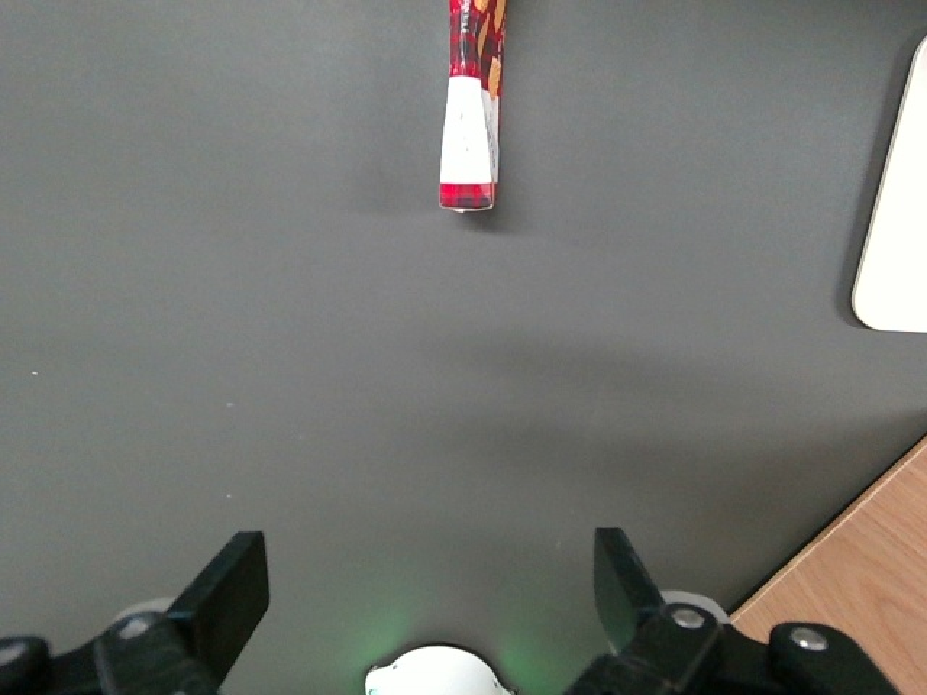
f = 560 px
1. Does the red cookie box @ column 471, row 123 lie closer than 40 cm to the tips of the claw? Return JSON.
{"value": true}
